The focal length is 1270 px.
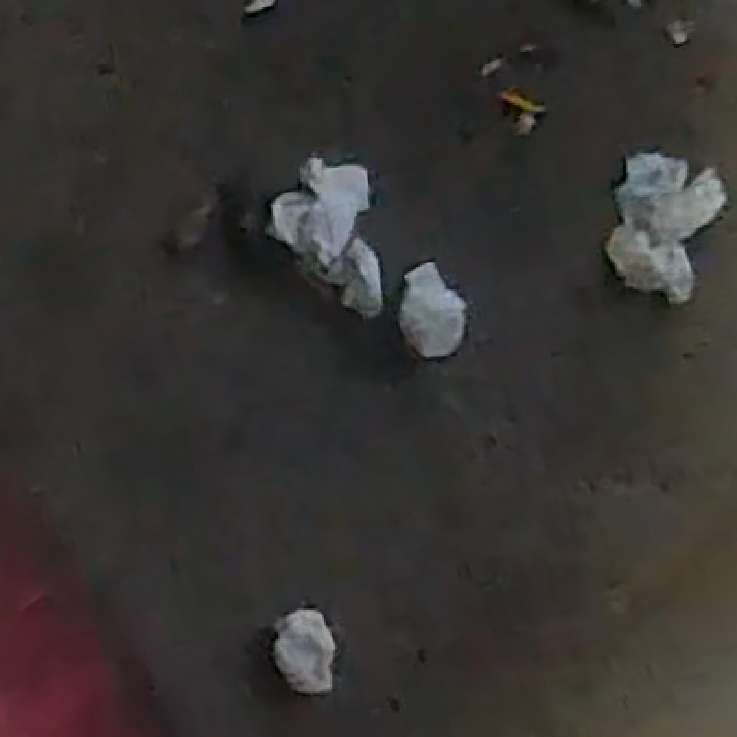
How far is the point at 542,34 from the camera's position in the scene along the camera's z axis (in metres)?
1.021

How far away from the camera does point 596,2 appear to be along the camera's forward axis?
1.030 meters

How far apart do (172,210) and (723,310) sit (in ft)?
1.415

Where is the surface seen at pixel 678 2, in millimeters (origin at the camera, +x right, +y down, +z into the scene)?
(249, -296, 1035)

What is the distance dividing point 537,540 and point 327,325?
232 mm

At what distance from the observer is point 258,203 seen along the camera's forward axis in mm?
976

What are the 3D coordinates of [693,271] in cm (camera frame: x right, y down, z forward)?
(24.4, -7.6, 99.9)

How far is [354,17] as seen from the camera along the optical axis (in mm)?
994

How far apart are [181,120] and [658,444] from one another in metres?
0.445

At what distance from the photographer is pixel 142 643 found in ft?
3.177

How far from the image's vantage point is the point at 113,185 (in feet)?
3.196

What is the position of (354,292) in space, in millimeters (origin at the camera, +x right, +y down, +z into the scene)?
(-12, -58, 955)

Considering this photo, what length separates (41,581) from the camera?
95.5cm

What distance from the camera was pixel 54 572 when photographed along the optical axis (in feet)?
3.142

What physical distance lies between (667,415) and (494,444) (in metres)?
0.132

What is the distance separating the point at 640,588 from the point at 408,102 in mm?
409

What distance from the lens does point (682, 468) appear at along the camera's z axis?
1.013 m

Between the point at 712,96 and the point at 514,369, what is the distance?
267mm
